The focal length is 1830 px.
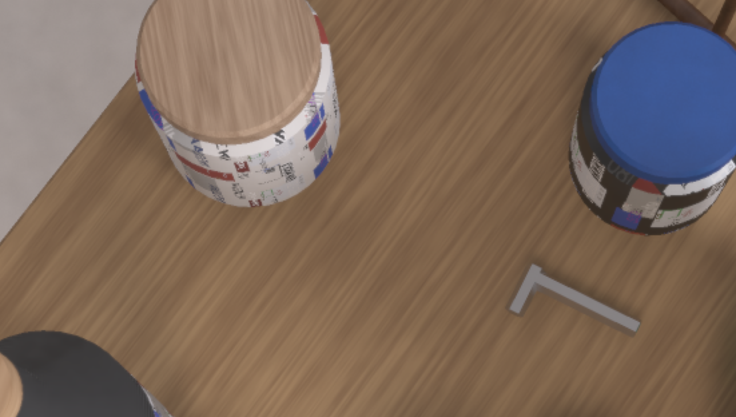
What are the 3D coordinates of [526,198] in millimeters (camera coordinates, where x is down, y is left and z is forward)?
(-5, -76, 873)

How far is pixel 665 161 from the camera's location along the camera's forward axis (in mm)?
770

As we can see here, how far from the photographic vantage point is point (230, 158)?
787 mm

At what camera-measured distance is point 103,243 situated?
0.874 m

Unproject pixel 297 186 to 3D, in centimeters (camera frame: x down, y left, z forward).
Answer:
(-1.0, 3.3, 85.9)

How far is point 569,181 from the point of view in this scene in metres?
0.874

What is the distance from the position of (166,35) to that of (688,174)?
9.00 inches

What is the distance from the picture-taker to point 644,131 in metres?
0.773

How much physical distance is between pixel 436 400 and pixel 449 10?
7.57 inches

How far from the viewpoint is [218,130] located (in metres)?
0.767

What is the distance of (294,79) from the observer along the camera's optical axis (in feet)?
2.532

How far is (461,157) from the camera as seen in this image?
0.879 metres

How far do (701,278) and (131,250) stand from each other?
0.888 ft

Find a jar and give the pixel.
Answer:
(239, 83)

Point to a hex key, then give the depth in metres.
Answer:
(569, 298), 0.852 metres
